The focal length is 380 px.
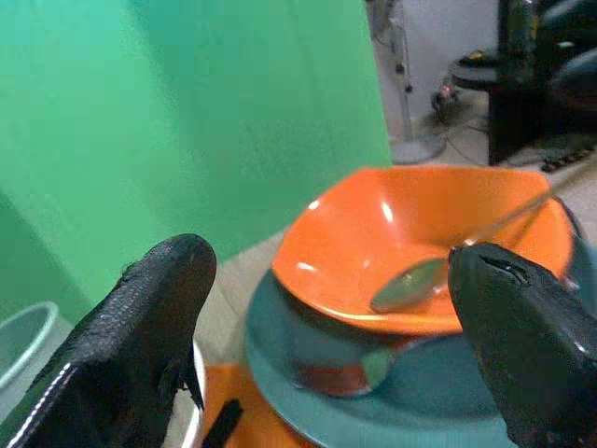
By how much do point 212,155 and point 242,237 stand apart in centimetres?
9.7

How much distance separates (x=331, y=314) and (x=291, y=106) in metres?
0.257

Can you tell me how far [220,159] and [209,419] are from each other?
23.9 centimetres

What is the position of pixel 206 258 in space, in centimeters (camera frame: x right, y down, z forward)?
(-2.4, 0.8, 9.5)

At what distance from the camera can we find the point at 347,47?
408 mm

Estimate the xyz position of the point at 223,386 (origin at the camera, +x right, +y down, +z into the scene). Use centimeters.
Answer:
(-5.4, 10.9, 26.0)

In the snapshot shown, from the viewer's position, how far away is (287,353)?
0.255 metres

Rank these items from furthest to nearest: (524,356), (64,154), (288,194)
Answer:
(288,194), (64,154), (524,356)

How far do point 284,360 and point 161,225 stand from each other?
203 millimetres

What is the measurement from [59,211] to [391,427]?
0.317 metres

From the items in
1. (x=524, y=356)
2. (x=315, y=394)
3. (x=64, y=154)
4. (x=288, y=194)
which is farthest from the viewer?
(x=288, y=194)

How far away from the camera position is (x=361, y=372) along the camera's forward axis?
0.237 m

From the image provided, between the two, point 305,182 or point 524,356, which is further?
point 305,182

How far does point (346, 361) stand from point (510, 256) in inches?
7.20

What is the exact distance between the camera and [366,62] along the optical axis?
42.5cm

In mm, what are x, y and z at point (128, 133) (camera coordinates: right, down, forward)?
(-156, -84, 340)

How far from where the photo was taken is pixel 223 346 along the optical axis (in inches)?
12.01

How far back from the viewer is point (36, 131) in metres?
0.309

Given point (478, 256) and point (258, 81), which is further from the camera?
point (258, 81)

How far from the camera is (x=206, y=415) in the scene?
0.807 feet

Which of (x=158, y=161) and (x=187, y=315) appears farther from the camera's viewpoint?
(x=158, y=161)

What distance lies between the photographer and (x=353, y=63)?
16.47 inches

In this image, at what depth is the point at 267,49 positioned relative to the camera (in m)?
0.370
